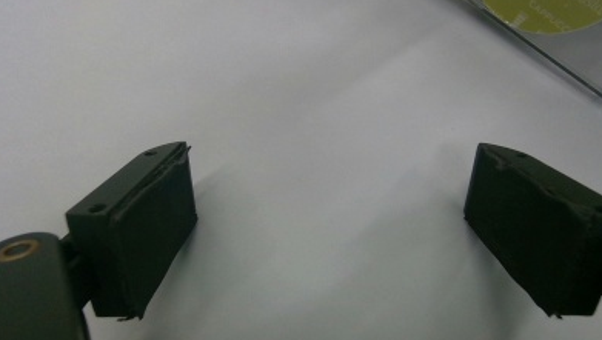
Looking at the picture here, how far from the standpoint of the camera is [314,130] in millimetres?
105

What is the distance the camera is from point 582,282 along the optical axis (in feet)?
0.205

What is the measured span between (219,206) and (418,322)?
2.39 inches

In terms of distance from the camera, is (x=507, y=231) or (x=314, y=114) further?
(x=314, y=114)

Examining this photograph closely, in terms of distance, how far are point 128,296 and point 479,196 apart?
0.087 metres

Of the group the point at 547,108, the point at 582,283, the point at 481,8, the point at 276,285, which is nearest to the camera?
the point at 582,283

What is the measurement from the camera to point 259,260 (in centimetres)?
9.0

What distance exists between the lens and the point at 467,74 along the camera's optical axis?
0.376 ft

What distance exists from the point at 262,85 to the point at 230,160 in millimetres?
29

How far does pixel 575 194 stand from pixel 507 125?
0.157 feet

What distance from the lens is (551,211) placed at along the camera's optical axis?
0.218ft

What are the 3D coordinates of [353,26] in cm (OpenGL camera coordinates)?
(2.1, 5.7, -13.1)

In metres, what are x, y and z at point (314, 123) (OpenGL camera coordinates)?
(0.004, 0.015, -0.106)

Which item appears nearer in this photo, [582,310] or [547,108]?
[582,310]

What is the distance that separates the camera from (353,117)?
0.351ft

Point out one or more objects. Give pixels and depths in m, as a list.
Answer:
- yellow-green capsule lid (553, 5): 0.108 m

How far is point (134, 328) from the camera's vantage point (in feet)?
0.273

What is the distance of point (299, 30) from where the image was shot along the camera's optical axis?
0.131m
